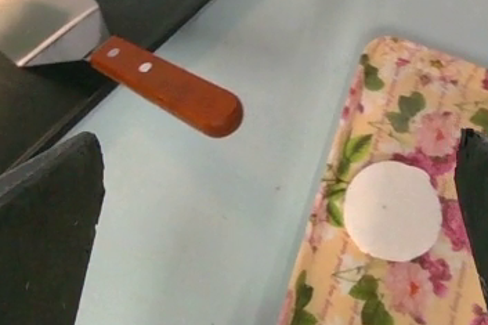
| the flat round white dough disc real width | 6.5 cm |
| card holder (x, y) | not found |
